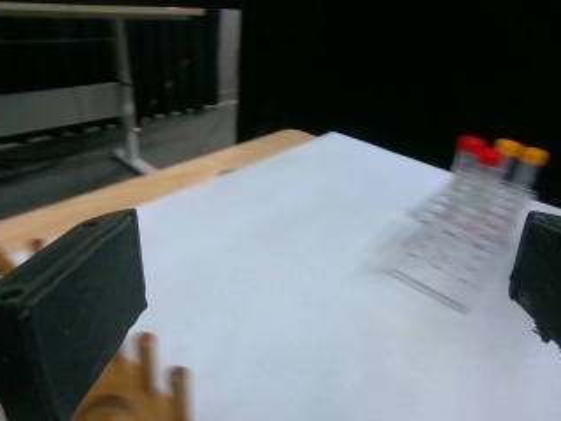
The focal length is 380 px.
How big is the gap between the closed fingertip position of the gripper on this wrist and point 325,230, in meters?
0.324

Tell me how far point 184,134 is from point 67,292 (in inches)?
92.81

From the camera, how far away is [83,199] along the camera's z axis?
48.3cm

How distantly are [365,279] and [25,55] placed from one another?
195.5 cm

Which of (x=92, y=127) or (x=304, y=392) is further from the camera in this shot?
(x=92, y=127)

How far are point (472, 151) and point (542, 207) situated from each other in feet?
0.874

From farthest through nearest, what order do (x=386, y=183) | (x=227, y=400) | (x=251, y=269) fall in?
1. (x=386, y=183)
2. (x=251, y=269)
3. (x=227, y=400)

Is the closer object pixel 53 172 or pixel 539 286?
pixel 539 286

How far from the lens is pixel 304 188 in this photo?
1.696ft

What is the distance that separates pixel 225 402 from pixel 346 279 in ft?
0.537

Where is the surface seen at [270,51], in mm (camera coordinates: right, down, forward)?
(-36, -616, 1477)

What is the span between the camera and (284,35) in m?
1.451

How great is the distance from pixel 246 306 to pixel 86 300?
26.1 cm

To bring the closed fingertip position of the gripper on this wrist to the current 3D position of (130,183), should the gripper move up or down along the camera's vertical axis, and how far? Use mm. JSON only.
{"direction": "up", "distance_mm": 45}

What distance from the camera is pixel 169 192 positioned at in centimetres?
51.5

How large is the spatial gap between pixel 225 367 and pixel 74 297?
0.226 metres

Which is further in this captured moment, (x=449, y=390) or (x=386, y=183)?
(x=386, y=183)

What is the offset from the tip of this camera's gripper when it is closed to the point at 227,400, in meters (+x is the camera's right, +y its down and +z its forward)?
(-0.048, 0.117, 0.136)

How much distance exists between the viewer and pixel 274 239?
0.410 metres

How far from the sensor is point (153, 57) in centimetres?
224.6

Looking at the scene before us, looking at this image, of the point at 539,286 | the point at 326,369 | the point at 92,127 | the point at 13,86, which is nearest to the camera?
the point at 539,286

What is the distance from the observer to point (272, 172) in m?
0.551

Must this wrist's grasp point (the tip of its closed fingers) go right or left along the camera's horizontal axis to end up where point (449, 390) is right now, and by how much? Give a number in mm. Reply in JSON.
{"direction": "right", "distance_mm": 109}

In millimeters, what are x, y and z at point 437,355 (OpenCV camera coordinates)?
(124, 114, 296)

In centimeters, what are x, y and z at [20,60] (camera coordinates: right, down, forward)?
(-114.6, -66.1, 169.8)

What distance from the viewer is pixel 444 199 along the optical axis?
14.73 inches

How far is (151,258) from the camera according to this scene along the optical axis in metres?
0.366
